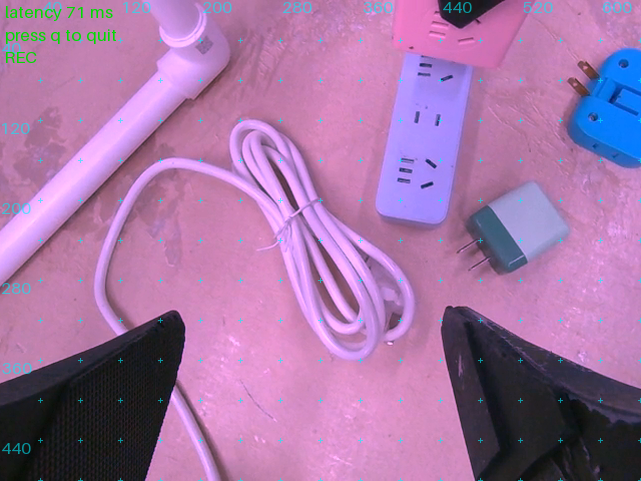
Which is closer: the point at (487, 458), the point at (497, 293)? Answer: The point at (487, 458), I think.
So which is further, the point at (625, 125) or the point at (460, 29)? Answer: Probably the point at (625, 125).
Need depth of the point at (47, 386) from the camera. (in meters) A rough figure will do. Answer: It's roughly 0.08 meters from the lens.
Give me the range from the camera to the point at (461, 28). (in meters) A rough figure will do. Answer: About 0.20 meters.
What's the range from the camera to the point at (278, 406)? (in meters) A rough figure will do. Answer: Somewhere near 0.28 meters.
